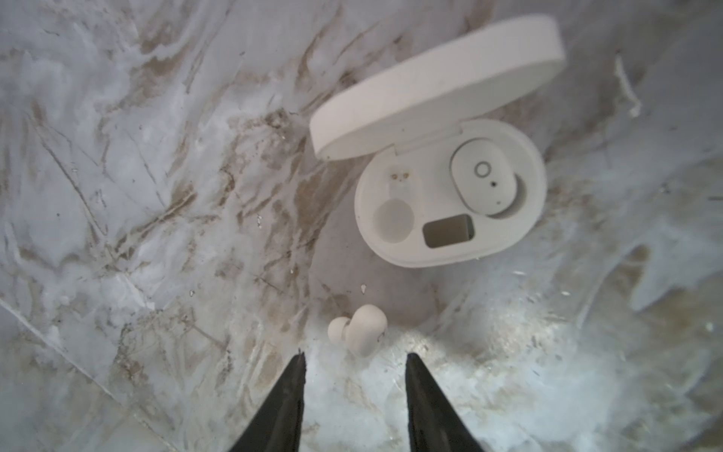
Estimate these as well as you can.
distance camera to the open charging case @ (508,242) = 3.1 inches
point (428,355) depth from viewpoint = 4.4 inches
distance the open charging case @ (508,242) to point (128,336) = 9.0 inches
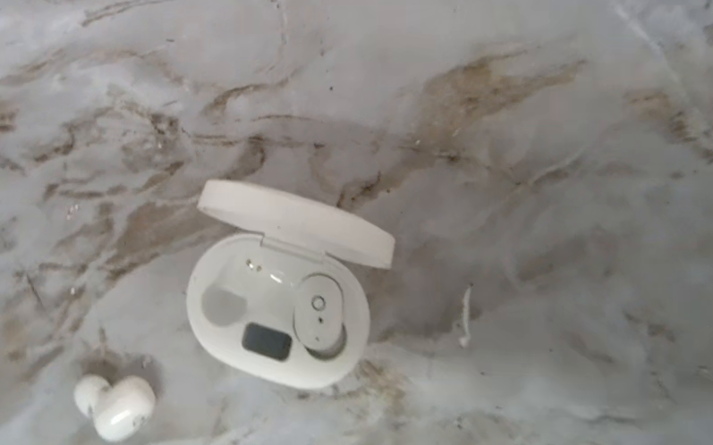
distance camera to the loose earbud @ (116,409) = 7.4 inches
the open white charging case @ (277,313) depth from viewpoint = 7.5 inches
distance the open white charging case @ (277,313) to the loose earbud @ (116,409) = 2.4 inches
